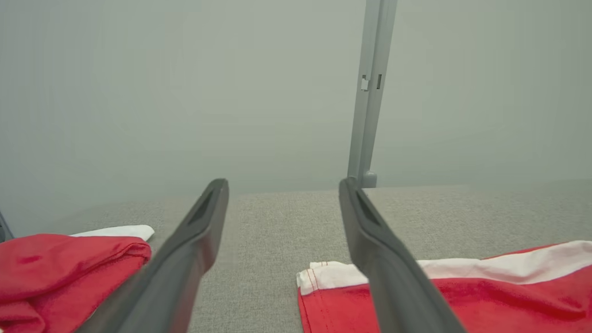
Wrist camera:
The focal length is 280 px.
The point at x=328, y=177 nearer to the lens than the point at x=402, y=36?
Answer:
No.
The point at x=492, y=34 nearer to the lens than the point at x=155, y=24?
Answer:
No.
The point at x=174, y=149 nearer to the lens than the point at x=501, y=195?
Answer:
No.
